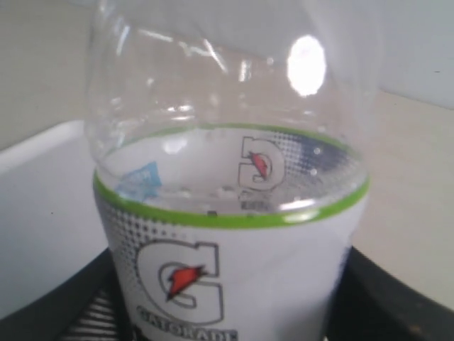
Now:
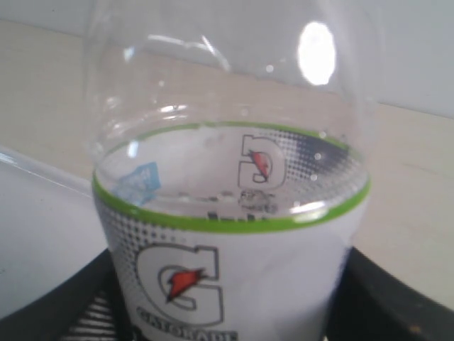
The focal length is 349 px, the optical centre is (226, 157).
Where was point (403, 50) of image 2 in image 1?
out of view
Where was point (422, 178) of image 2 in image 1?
out of view
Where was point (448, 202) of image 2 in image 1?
out of view
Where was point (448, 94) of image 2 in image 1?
out of view
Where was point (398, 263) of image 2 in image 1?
[448, 259]
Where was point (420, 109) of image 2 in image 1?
out of view
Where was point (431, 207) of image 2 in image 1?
out of view
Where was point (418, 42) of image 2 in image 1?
out of view
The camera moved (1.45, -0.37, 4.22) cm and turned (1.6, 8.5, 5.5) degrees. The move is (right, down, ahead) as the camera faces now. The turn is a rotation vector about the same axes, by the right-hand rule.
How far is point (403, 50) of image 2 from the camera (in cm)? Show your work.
Match in image 1: out of view, so can't triangulate
Depth ≈ 41.0 cm
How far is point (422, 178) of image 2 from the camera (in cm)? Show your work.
Match in image 1: out of view, so can't triangulate
Depth ≈ 33.2 cm
